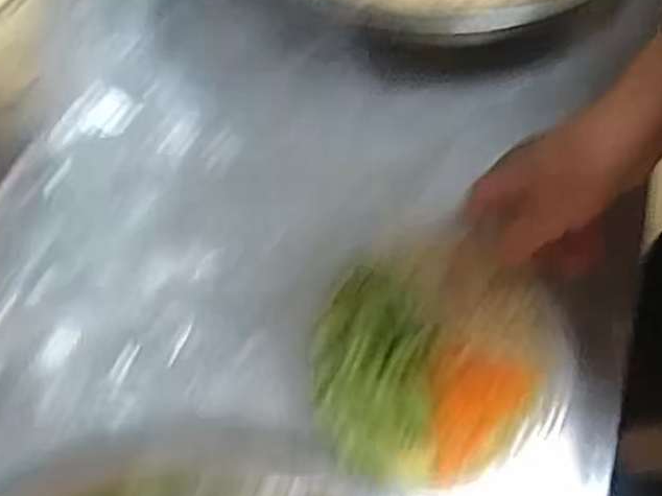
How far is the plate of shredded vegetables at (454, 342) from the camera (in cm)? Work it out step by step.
Opposite edges: (446, 227), (446, 490)
Real size ~ 15.8 cm
Apparent size = 490 - 227 = 263 px
Focal length ~ 820 px
Depth = focal length * real size / apparent size = 820 * 15.8 / 263 = 49.3 cm
